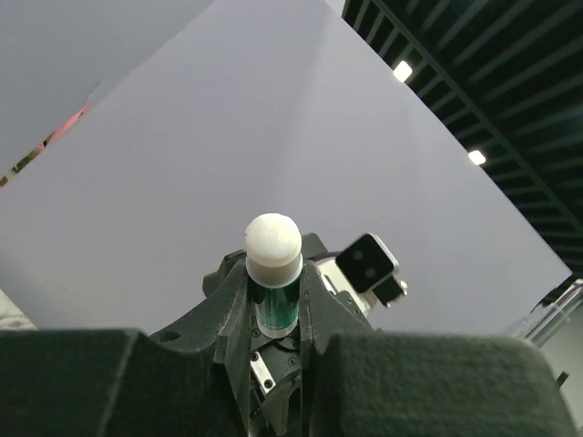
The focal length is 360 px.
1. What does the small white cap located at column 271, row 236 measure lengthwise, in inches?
Looks like 1.0 in.
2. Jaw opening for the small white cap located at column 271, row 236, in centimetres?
I'd estimate 1.7 cm.
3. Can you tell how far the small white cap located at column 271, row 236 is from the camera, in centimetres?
11.1 cm.
